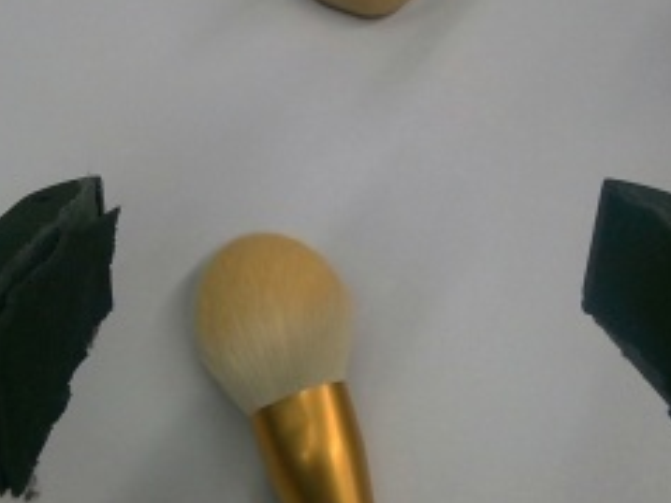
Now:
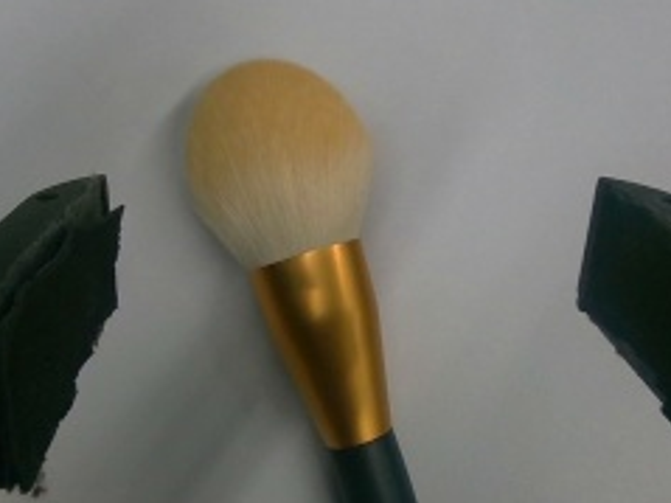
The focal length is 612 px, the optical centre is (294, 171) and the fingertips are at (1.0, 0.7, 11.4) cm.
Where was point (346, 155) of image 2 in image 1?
[330, 307]
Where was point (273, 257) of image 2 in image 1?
[270, 398]
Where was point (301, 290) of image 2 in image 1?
[294, 430]
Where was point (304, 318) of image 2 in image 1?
[296, 455]
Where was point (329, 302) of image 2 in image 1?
[319, 438]
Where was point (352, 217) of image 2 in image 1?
[337, 361]
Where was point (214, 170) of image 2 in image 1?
[219, 323]
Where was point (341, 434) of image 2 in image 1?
out of view
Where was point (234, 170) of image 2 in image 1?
[236, 321]
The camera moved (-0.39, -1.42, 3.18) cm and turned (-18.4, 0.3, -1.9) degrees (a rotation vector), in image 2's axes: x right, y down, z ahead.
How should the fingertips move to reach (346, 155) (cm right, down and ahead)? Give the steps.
Same point in image 1: (330, 307)
Lens distortion: small
Corrected for the turn = (330, 307) rotated by (18.4, -0.3, 1.9) degrees = (325, 109)
Shift in y = 109 - 155 = -46 px
Pixels from centre = 109 - 171 = -62 px
Depth = (focal length * move down - pixels from centre * move ahead) / shift = (612 * (-1.42) - (-62) * 3.18) / (-46) = (-869.04 - (-197.16)) / (-46) = -671.88 / (-46) = 14.6 cm
Right of the camera = (x - centre x) * depth / focal length = (346 - 294) * 14.6 / 612 = 1.2 cm
Down from the camera = (y - centre y) * depth / focal length = (155 - 171) * 14.6 / 612 = -0.4 cm
Offset = (right, down, depth) - fingertips = (1.2, -0.4, 14.6) - (1.0, 0.7, 11.4) = (0.2, -1.1, 3.2) cm
Between the fingers? no
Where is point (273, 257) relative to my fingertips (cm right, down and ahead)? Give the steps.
Same point in image 1: (270, 398)
Lens distortion: small
Corrected for the turn = (270, 398) rotated by (18.4, -0.3, 1.9) degrees = (264, 191)
Shift in y = 191 - 257 = -66 px
Pixels from centre = 191 - 171 = 20 px
Depth = (focal length * move down - pixels from centre * move ahead) / shift = (612 * (-1.42) - 20 * 3.18) / (-66) = (-869.04 - 63.6) / (-66) = -932.64 / (-66) = 14.1 cm
Right of the camera = (x - centre x) * depth / focal length = (273 - 294) * 14.1 / 612 = -0.5 cm
Down from the camera = (y - centre y) * depth / focal length = (257 - 171) * 14.1 / 612 = 2.0 cm
Offset = (right, down, depth) - fingertips = (-0.5, 2.0, 14.1) - (1.0, 0.7, 11.4) = (-1.5, 1.3, 2.7) cm
Between the fingers? no
